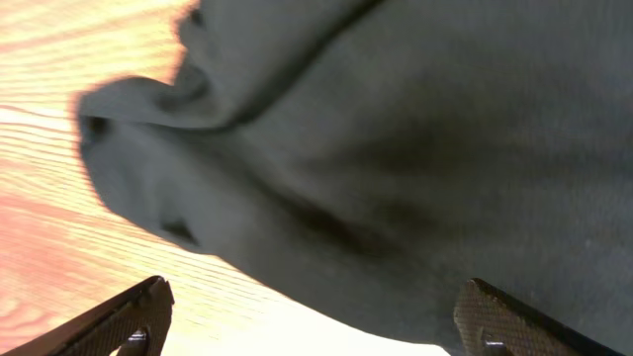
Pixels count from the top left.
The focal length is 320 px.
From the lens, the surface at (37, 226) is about 25.0 cm away.
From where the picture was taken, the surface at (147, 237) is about 21.8 cm away.
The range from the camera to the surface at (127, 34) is 20.1 cm.
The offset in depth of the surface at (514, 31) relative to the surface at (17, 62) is -9.3 cm.
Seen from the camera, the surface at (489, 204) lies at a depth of 15.2 cm.
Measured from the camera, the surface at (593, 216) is 14.0 cm away.
